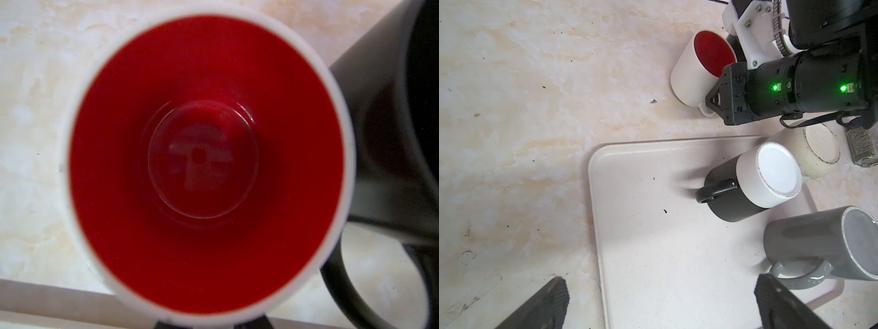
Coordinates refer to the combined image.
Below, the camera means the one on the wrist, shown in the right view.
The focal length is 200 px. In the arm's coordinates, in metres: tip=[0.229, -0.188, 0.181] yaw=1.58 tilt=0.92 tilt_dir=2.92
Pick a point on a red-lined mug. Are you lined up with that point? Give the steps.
Red-lined mug: pixel (688, 78)
Going straight down, the gripper lands at: (616, 278)
Offset right in the picture ≈ 0.083 m
Offset up in the picture ≈ 0.268 m
Picture right, in the arm's axes = (cos(yaw), sin(yaw)) = (cos(1.58), sin(1.58)) = (-0.009, 1.000)
Picture up, in the arm's axes = (-sin(yaw), cos(yaw)) = (-1.000, -0.009)
Move = offset right * picture right + offset up * picture up = 0.083 * (-0.009, 1.000) + 0.268 * (-1.000, -0.009) = (-0.269, 0.081) m
Goal = tip + move = (0.229, -0.188) + (-0.269, 0.081) = (-0.040, -0.107) m
Distance to move = sqrt((-0.269)^2 + 0.081^2) = 0.281 m
Lined up (within 0.02 m)? 0.281 >= 0.02, so no
